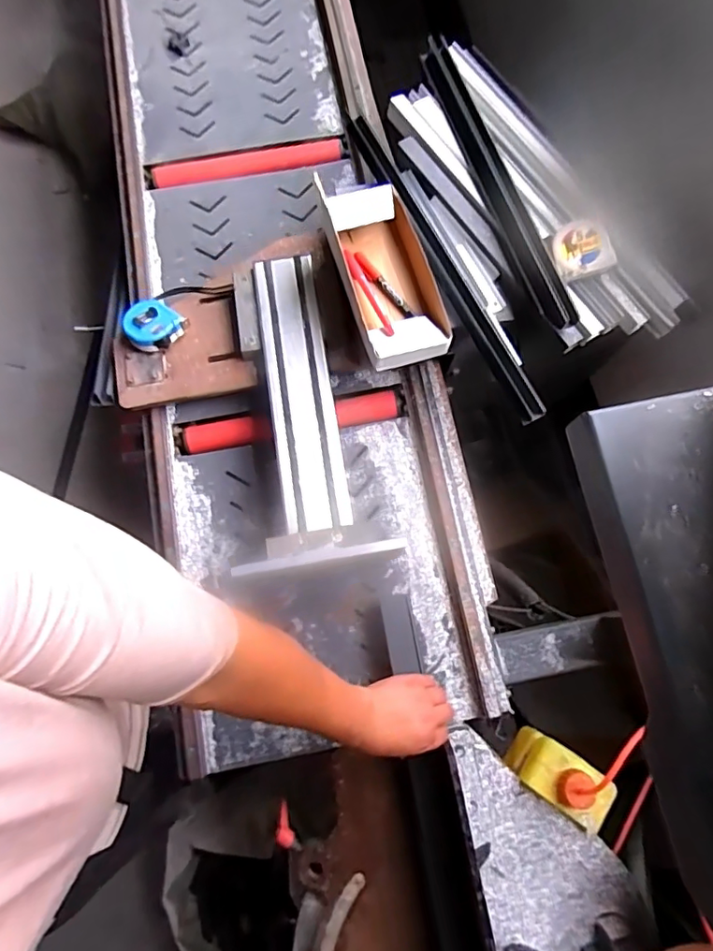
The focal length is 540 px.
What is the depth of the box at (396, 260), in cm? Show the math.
Endpoints: (316, 172), (383, 370)
Actual size ~ 25.6 cm
Apparent size = sqrt((383 - 316)**2 + (370 - 172)**2) = 209 px
Depth = focal length * actual size / apparent size = 540 * 25.6 / 209 = 66.1 cm
